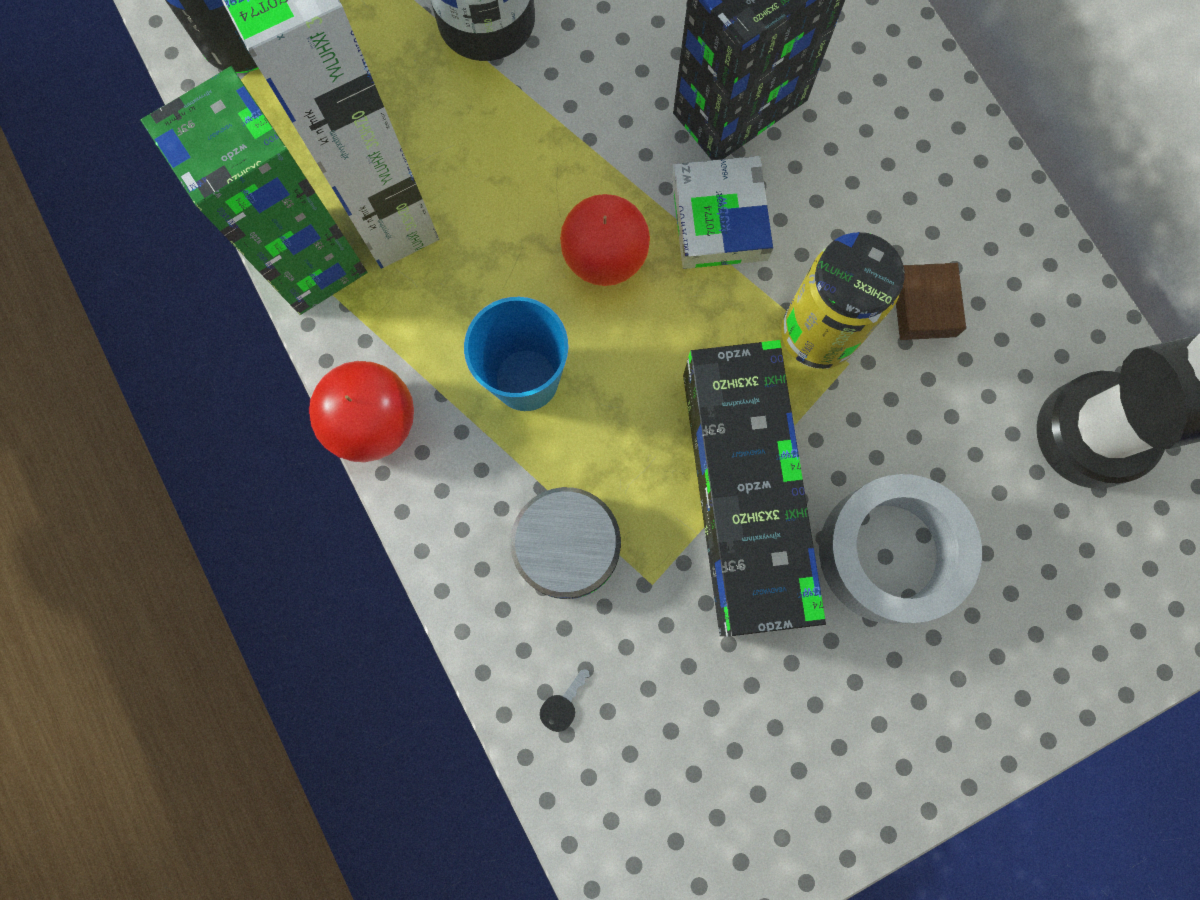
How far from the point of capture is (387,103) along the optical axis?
84.2 centimetres

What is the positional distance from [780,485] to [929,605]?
14.3cm

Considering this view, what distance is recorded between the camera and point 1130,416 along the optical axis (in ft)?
2.158

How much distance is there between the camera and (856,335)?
70.2 cm

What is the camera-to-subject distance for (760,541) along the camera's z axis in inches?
27.33

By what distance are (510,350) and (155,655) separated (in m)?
0.612

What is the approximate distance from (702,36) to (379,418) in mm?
369

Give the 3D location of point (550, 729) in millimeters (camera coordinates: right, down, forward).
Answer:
(-38, 214, 736)

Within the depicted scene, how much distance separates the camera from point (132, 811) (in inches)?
34.79

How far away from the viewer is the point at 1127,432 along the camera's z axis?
0.691 metres

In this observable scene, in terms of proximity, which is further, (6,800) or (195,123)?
(6,800)

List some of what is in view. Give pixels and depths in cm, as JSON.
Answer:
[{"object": "jar", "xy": [842, 299], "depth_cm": 66.1}, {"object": "can", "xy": [565, 543], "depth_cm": 73.2}]

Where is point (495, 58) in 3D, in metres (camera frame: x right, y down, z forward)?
(-0.092, -0.346, 0.848)

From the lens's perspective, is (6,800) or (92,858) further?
(92,858)

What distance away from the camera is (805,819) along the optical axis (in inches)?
28.59

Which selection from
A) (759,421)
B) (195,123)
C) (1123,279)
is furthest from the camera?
(1123,279)

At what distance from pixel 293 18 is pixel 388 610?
3.160 feet

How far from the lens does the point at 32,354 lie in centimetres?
118.1
